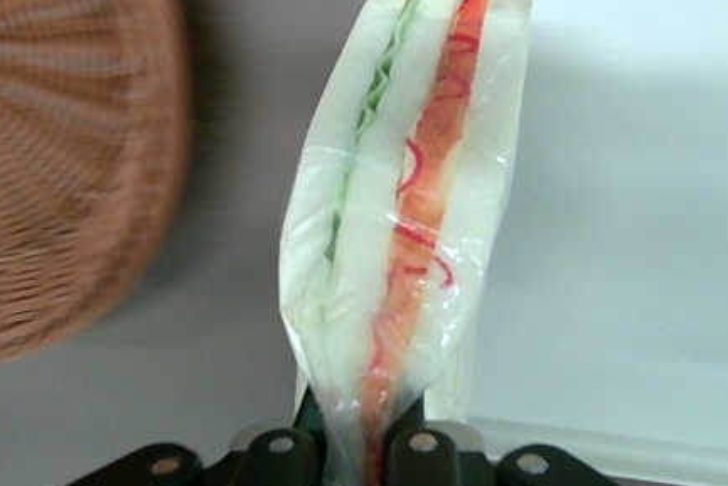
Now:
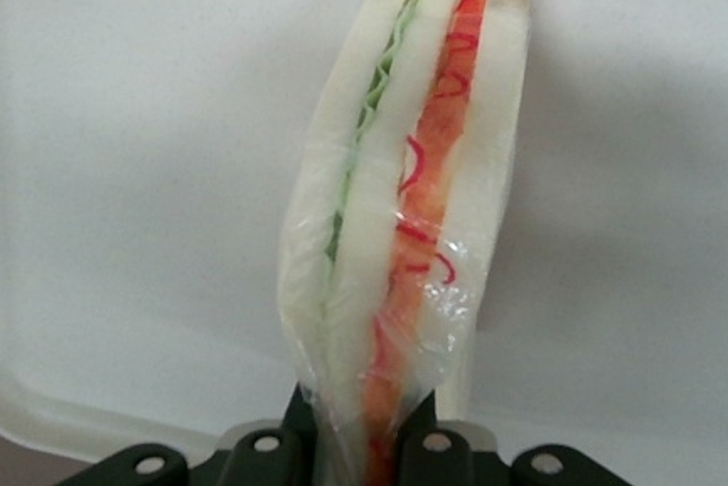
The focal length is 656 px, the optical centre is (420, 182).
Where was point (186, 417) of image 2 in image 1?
[542, 415]
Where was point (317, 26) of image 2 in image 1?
[683, 117]
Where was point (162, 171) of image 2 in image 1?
[549, 229]
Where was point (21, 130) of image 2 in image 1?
hidden
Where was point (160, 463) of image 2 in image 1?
on the gripper
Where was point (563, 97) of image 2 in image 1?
out of view
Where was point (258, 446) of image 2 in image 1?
on the gripper
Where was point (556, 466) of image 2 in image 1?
on the gripper
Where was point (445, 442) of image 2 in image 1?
on the gripper
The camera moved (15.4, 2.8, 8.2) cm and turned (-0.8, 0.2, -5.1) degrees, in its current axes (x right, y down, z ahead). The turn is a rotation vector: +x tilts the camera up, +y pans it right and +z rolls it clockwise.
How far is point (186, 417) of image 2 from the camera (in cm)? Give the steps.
Same point in image 1: (542, 415)
Lens distortion: small
Without the rotation = (542, 415) rotated by (0.8, -0.2, 5.1) degrees = (518, 414)
Disparity in x = 518 - 186 = 332 px
Pixels from centre = 518 - 420 = 98 px
Depth = (focal length * move right - pixels from centre * move ahead) / disparity = (656 * 15.4 - 98 * 8.2) / 332 = (10102.4 - 803.6) / 332 = 9298.8 / 332 = 28.0 cm
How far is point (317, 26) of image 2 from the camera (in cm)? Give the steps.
Same point in image 1: (683, 117)
Lens distortion: small
Without the rotation = (683, 117) rotated by (0.8, -0.2, 5.1) degrees = (686, 131)
Disparity in x = 686 - 317 = 369 px
Pixels from centre = 686 - 420 = 266 px
Depth = (focal length * move right - pixels from centre * move ahead) / disparity = (656 * 15.4 - 266 * 8.2) / 369 = (10102.4 - 2181.2) / 369 = 7921.2 / 369 = 21.5 cm
